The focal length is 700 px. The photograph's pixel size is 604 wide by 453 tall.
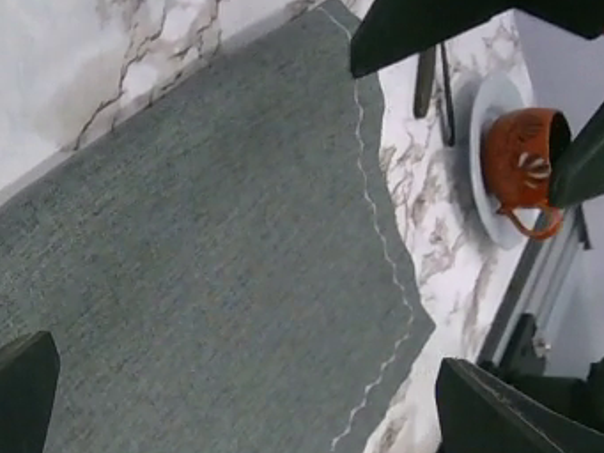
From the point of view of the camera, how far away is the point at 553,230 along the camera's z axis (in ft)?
1.847

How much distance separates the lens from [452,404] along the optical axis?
5.35 inches

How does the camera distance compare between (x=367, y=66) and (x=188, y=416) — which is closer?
(x=367, y=66)

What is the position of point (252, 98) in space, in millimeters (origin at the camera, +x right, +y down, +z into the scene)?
(-26, -66, 364)

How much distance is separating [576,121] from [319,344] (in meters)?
0.478

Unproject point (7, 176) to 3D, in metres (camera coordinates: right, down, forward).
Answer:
(-0.107, -0.018, 0.249)

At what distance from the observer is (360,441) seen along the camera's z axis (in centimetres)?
42.1

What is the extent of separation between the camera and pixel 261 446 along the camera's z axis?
0.348 metres

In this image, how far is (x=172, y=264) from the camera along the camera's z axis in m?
0.309

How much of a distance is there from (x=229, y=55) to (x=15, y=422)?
25.6 cm

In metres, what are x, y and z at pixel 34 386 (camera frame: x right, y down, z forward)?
(-0.057, 0.034, 0.142)

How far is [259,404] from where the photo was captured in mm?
349

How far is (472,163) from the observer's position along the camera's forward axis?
545 mm

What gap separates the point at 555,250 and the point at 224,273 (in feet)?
1.731

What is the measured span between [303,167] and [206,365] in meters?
0.133

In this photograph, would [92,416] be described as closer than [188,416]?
Yes

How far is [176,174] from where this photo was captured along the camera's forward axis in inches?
12.45

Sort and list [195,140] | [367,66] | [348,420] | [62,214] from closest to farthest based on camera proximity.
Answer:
[367,66] < [62,214] < [195,140] < [348,420]

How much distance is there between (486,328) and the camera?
60.2 cm

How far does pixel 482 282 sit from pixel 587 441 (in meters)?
0.520

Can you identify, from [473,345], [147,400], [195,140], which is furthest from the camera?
[473,345]

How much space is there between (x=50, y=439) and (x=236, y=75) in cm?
19.7
